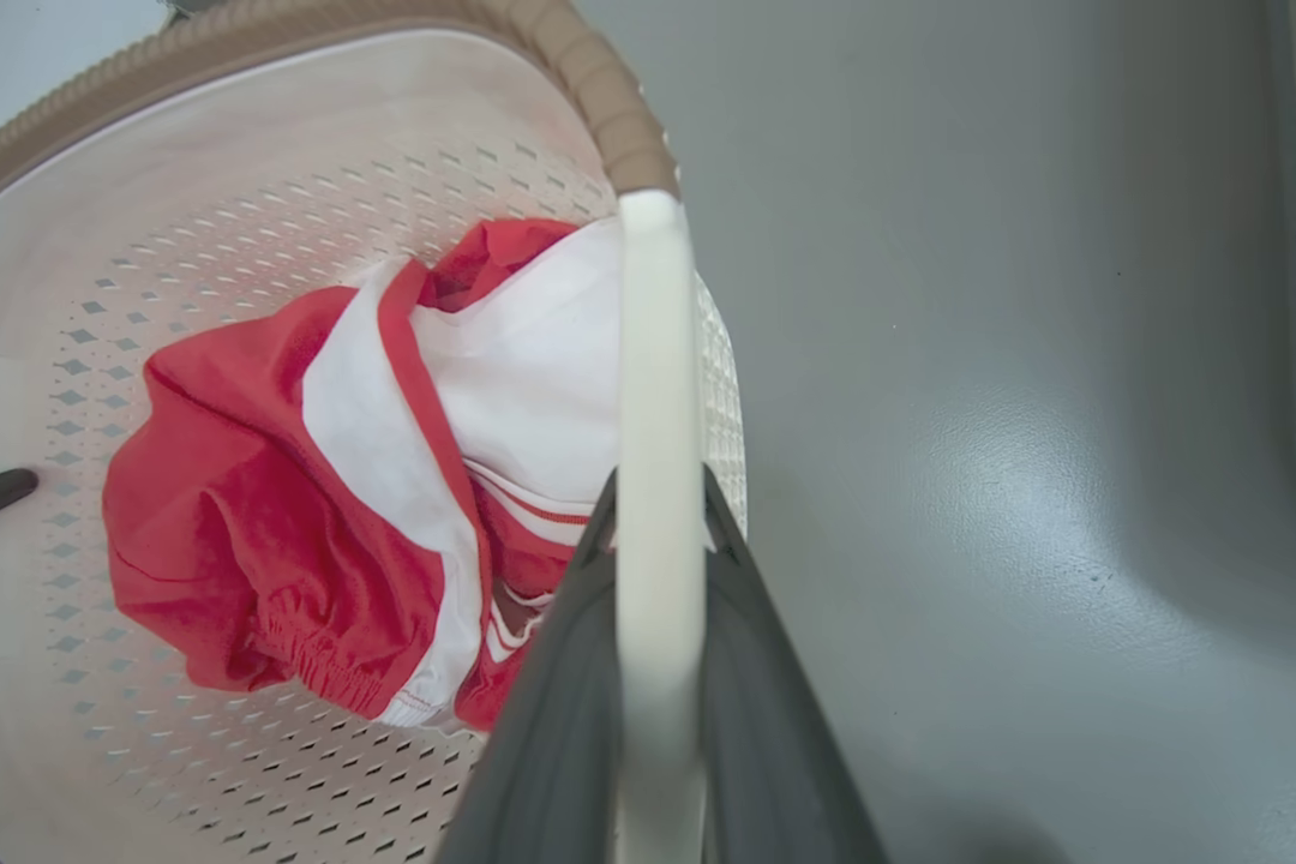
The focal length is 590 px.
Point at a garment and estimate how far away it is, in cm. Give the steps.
Location: (365, 463)
Opposite edges: (355, 712), (363, 286)
Size in the image = √((363 − 355)² + (712 − 286)²) = 426 px
True size ≈ 14.1 cm
Distance = focal length × true size ÷ size in the image = 590 × 14.1 ÷ 426 = 19.5 cm
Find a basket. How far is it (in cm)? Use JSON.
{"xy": [289, 145], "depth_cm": 15.0}
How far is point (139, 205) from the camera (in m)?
0.173
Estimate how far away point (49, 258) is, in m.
0.181
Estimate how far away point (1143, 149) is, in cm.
18.2
